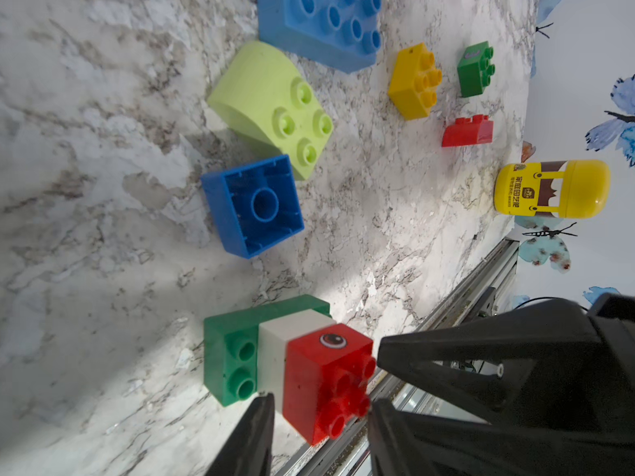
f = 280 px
Sideways and up-down adjustment to point the claw at the long green brick at pixel (229, 330) (millimeters)?
38mm left and 8mm up
Is the blue brick at pixel (250, 194) leftward or rightward of the gripper?
left
Do the fingers need to come up or go down in the wrist cam's view to aim at the blue brick at pixel (250, 194)?
up
Depth of the long green brick at pixel (229, 330) from the viewer (millimeters)?
117mm
